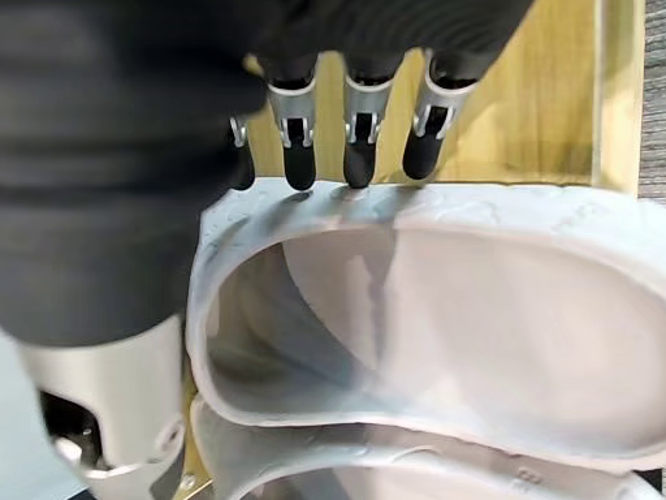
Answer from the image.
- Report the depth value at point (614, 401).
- 146 millimeters.
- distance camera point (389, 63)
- 108 millimeters.
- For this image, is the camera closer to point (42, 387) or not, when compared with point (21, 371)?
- Yes.
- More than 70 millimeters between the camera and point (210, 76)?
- No.
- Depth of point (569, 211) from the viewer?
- 130 millimeters.
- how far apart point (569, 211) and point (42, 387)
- 139 millimeters.
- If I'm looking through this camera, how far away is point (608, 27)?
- 143 millimeters.
